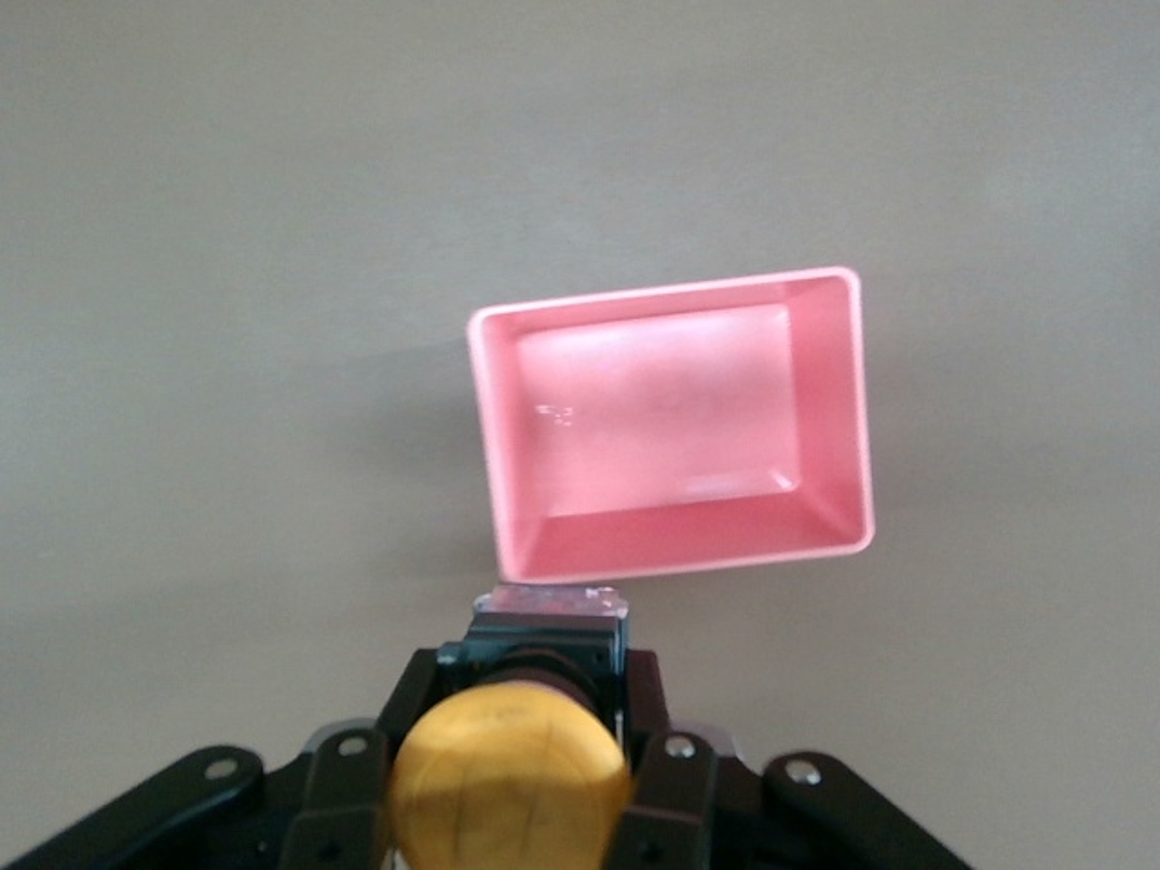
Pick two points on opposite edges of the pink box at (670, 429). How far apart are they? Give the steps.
True span: about 14.6 cm
Edges: (485, 450), (865, 408)
Span in the image = sqrt((865 - 485)^2 + (450 - 408)^2) = 382 px
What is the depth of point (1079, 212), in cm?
32.1
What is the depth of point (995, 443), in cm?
33.7
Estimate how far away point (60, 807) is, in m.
0.376
